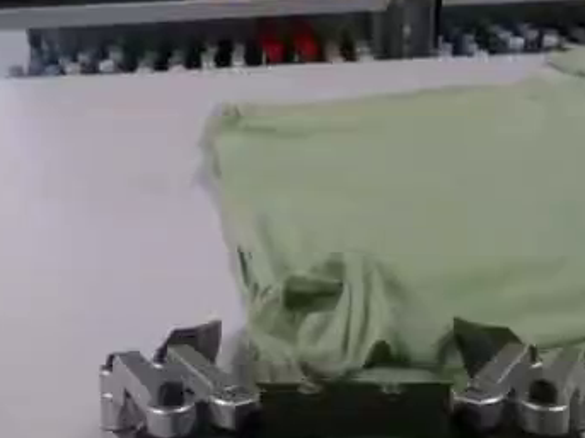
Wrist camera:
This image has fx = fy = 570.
Prompt: Give the pixel coordinates of the shirt. If something is missing from the image, reply 'n/a'.
Response: (347, 321)

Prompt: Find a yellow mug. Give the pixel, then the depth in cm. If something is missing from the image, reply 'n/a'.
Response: n/a

Prompt: From this vantage point, how far off is the point at (526, 97)?
Response: Around 45.0 centimeters.

